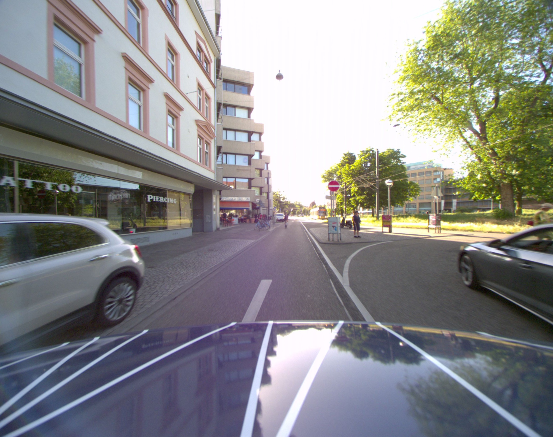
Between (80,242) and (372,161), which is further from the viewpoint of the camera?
(372,161)

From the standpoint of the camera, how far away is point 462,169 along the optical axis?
22.7 meters

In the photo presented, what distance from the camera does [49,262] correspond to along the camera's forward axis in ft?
8.40

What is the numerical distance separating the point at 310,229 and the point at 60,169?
18089 mm

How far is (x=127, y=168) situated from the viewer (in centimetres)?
816

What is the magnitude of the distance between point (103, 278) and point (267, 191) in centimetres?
5314

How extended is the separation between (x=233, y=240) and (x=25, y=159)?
30.8 ft

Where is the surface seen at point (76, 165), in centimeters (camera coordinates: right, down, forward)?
(-618, -164, 627)

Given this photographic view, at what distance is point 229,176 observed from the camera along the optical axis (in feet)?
108

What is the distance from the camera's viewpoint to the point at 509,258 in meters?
3.14

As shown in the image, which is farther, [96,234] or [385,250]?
[385,250]

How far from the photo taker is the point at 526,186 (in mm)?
17538

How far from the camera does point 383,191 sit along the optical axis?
33202 mm

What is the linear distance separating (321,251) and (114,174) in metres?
8.68

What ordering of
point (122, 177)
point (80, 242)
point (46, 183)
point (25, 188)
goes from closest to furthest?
point (80, 242), point (25, 188), point (122, 177), point (46, 183)

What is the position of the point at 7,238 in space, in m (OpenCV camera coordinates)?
(-2.63, 0.20, 1.96)

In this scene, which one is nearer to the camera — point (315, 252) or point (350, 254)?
point (350, 254)

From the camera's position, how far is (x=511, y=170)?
59.3 ft

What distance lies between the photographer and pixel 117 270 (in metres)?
2.95

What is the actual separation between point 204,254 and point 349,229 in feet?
49.9

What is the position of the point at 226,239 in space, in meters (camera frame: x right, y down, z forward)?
(-3.24, 1.38, 13.36)

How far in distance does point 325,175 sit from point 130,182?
52819 mm

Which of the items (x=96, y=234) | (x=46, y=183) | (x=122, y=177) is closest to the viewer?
(x=96, y=234)
